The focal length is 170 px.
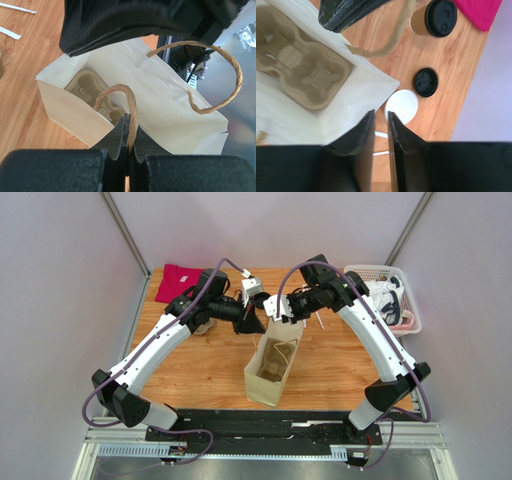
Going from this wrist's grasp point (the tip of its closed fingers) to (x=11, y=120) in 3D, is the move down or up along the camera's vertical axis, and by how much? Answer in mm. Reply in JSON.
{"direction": "down", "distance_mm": 31}

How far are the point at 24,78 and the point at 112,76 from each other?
21.7 centimetres

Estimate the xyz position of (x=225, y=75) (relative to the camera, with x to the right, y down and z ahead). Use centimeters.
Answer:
(36.9, -7.6, 65.0)

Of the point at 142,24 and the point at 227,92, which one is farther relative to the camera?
the point at 227,92

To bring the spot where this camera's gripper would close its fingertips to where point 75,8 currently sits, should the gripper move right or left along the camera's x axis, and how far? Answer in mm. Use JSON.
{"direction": "left", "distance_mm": 38}

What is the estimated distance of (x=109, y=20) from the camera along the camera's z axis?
3.88 inches

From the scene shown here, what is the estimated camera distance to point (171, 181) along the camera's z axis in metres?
0.030

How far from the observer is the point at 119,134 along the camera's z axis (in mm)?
98

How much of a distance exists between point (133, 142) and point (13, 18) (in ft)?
1.568

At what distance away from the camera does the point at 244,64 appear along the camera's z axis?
27.77 inches

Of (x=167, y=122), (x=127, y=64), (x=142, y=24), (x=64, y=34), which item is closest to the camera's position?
(x=142, y=24)

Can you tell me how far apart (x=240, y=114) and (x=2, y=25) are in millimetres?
778

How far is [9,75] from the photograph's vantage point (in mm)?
384

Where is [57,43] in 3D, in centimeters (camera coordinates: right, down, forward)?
(-18.0, -13.4, 44.1)

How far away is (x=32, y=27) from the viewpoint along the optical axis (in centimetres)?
42.7

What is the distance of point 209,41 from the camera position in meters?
0.093

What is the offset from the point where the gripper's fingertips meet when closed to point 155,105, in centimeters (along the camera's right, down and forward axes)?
(5.1, -0.3, 17.3)

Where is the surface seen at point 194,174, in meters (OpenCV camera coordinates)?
(0.012, 0.014, 0.030)

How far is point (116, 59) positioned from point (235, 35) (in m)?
0.678

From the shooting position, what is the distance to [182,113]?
296mm

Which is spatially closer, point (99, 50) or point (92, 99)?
point (99, 50)

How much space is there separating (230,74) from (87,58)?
1.910ft

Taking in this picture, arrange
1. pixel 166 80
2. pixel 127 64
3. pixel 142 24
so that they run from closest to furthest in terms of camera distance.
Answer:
pixel 142 24 < pixel 166 80 < pixel 127 64

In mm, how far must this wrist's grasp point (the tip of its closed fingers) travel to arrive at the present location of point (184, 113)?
173

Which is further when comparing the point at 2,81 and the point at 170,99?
the point at 2,81

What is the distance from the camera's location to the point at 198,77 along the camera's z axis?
1.944 ft

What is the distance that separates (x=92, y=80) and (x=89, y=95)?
0.037 m
